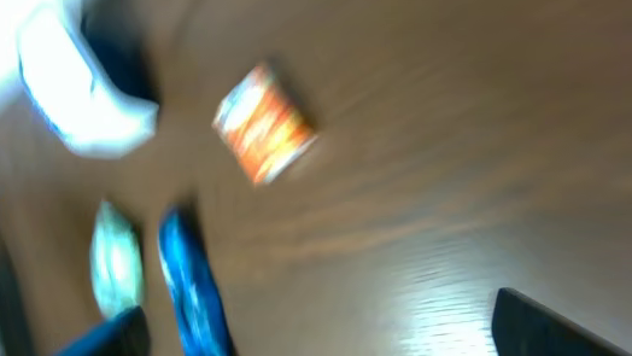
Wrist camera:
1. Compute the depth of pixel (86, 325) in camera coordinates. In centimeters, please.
55.7 cm
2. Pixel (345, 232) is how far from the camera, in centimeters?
33.4 cm
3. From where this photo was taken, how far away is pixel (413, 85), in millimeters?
293 mm
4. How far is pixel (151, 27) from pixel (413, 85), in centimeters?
29.5 cm
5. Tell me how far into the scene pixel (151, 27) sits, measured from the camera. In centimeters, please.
42.0 cm
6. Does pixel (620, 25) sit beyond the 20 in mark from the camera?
no
